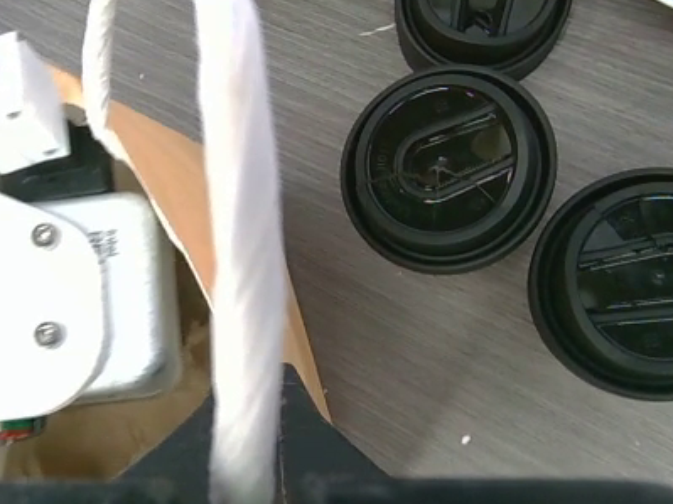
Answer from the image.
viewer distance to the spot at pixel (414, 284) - 373 mm
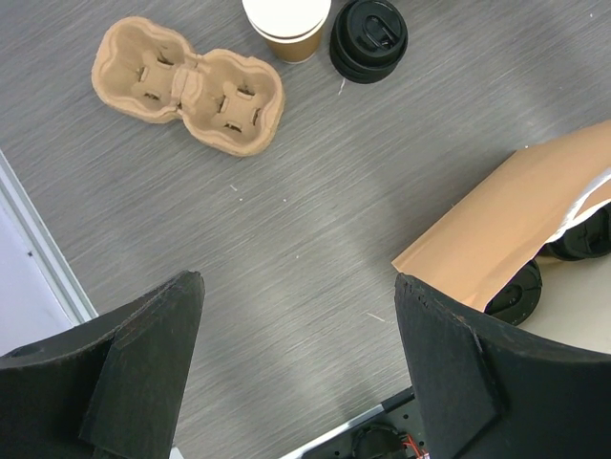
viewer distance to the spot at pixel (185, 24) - 471 mm
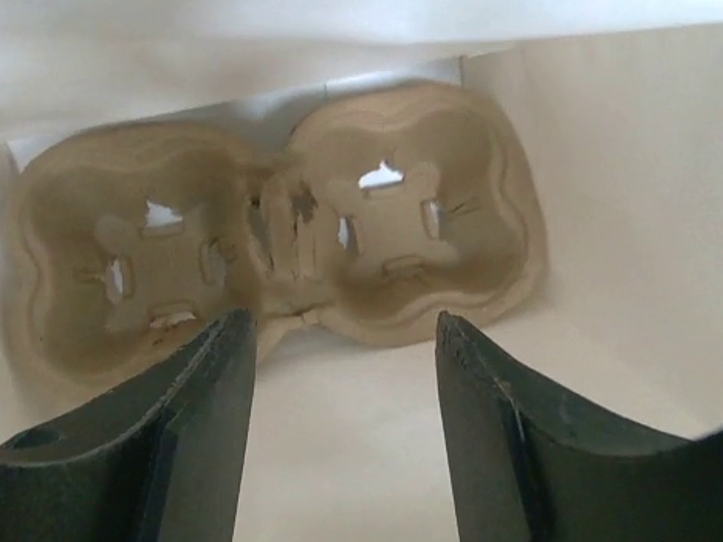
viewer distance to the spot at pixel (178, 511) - 85 mm
